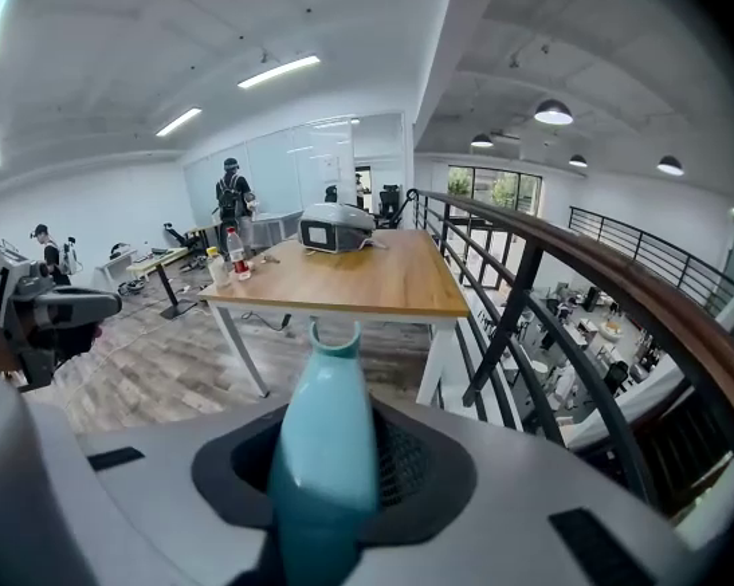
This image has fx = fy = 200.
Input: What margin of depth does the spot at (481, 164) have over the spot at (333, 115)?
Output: 7 feet.
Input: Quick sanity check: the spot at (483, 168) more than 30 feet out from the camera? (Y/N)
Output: N.
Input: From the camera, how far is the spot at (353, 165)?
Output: 11 feet.
